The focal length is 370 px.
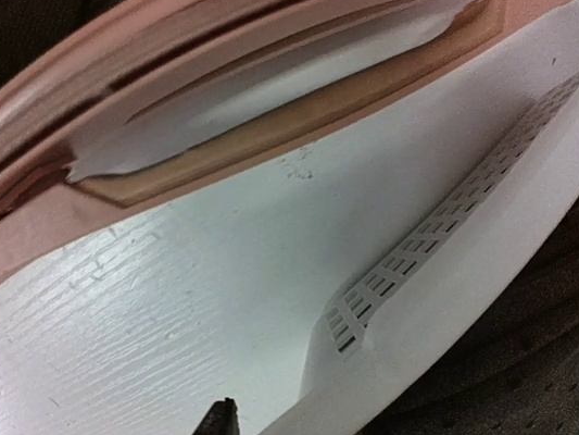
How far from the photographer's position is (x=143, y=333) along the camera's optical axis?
0.162 m

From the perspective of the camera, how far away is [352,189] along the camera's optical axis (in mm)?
167

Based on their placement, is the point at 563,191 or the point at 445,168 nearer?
the point at 563,191

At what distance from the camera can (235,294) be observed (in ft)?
0.543

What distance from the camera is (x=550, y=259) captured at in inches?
7.31

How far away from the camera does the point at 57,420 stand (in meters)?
0.160

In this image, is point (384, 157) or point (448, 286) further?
point (384, 157)

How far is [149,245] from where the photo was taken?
0.157 metres

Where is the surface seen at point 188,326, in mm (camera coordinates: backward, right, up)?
(-164, -47, -51)

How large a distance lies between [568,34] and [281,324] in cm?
25.3

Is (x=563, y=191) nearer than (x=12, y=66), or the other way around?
(x=563, y=191)

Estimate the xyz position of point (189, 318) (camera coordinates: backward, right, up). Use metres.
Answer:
(-0.164, -0.046, -0.046)

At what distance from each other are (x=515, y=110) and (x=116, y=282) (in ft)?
0.734

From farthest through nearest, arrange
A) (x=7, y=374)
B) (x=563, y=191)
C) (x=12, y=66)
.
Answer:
(x=7, y=374) → (x=12, y=66) → (x=563, y=191)

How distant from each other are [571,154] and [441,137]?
0.348 ft

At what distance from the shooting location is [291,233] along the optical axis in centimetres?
16.6

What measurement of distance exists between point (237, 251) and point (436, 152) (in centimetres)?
10.6

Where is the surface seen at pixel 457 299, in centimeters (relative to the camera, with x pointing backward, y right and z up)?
(-6.9, 3.4, -1.6)

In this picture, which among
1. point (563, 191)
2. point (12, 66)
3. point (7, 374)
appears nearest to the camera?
point (563, 191)

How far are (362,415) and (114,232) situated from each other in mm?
131

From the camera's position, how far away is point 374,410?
0.220 feet

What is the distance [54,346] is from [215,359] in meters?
0.085

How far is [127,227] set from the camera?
0.154 metres
